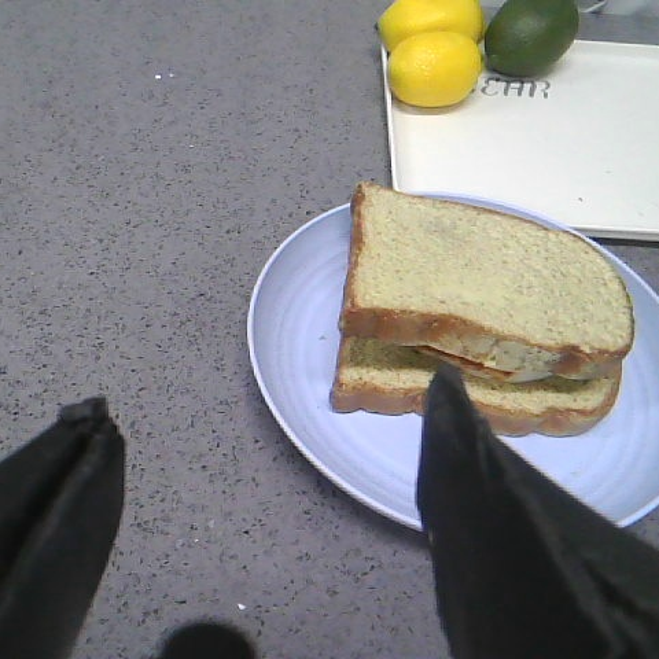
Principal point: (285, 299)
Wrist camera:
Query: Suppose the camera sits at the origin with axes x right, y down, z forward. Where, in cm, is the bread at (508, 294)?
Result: (10.6, -0.2, 32.2)
